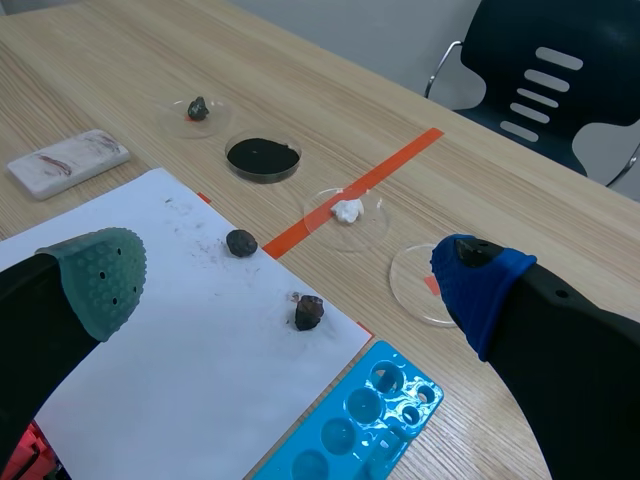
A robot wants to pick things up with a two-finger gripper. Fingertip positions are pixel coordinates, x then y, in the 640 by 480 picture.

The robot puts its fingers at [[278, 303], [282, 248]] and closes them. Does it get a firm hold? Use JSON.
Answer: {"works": false, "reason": "misses"}

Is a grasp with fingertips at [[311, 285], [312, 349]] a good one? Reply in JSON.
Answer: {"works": true}

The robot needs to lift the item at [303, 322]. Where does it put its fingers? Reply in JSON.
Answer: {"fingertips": [[283, 314], [334, 317]]}

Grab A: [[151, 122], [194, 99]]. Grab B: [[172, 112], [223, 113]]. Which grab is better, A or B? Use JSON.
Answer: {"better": "B", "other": "misses"}

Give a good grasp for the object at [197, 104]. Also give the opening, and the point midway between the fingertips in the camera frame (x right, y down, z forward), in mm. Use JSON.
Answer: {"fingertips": [[184, 105], [212, 120]], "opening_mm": 52, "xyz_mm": [-166, -162, 504]}

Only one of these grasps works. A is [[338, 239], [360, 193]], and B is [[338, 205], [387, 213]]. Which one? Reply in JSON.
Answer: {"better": "A", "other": "finger_hits_object"}

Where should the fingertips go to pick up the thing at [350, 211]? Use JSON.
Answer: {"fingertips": [[322, 209], [372, 219]]}

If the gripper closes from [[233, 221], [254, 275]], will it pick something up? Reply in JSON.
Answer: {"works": true}

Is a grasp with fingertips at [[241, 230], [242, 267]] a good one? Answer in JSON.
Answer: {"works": true}

